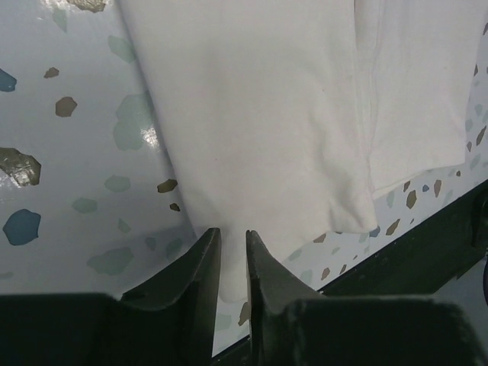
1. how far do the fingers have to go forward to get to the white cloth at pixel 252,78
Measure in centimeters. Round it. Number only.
6
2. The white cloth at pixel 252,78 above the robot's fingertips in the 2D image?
yes
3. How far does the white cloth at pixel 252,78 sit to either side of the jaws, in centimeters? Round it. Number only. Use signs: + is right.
1
